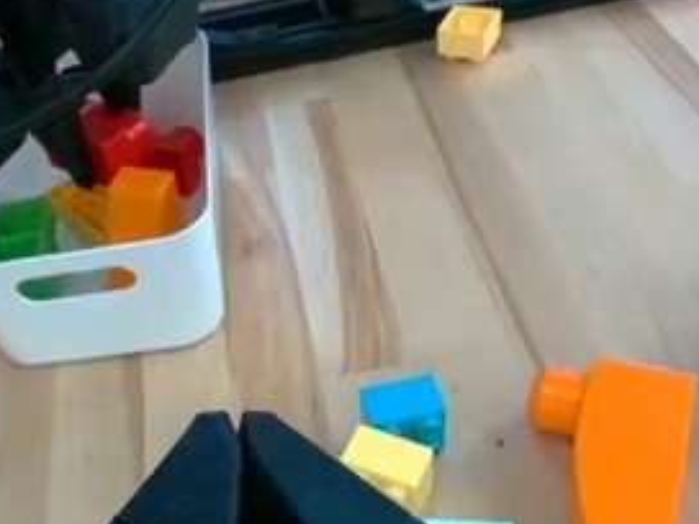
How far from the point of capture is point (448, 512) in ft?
1.163

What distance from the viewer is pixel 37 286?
1.295ft

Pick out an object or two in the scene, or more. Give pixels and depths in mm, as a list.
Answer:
- block (116,134): 439 mm

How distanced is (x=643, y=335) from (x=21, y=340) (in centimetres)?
29.9

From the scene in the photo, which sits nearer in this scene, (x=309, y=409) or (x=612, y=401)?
(x=612, y=401)

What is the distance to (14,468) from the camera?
0.374 metres

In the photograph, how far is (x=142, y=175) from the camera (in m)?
0.442

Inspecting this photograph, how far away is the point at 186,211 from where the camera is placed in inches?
18.86

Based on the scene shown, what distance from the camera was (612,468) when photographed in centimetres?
33.2

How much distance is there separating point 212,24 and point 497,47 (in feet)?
0.668

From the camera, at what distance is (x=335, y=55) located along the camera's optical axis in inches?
24.05

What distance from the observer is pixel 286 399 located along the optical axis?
1.308ft

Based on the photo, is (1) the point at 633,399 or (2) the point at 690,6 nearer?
(1) the point at 633,399

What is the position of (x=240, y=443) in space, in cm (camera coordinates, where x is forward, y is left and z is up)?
(9.4, 1.2, -2.1)

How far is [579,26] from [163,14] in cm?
35.7

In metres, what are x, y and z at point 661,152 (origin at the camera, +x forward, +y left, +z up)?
(0.513, -0.167, 0.059)

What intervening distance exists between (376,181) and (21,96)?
0.735 ft

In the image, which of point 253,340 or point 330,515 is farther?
point 253,340
